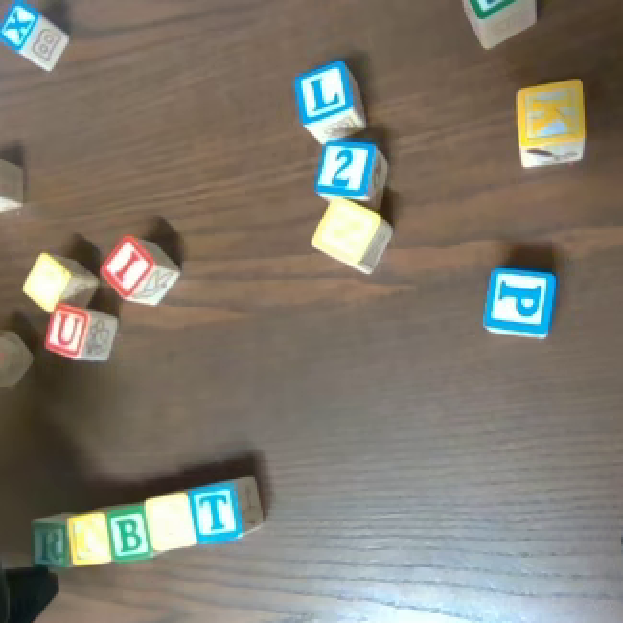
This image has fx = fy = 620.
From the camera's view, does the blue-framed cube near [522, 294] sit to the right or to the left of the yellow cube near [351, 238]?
right
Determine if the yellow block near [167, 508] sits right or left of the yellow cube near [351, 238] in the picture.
left
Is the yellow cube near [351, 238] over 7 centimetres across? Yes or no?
no
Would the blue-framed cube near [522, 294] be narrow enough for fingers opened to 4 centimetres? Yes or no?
yes
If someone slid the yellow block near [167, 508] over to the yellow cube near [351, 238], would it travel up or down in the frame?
up
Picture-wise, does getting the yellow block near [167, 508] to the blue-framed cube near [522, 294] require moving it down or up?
up
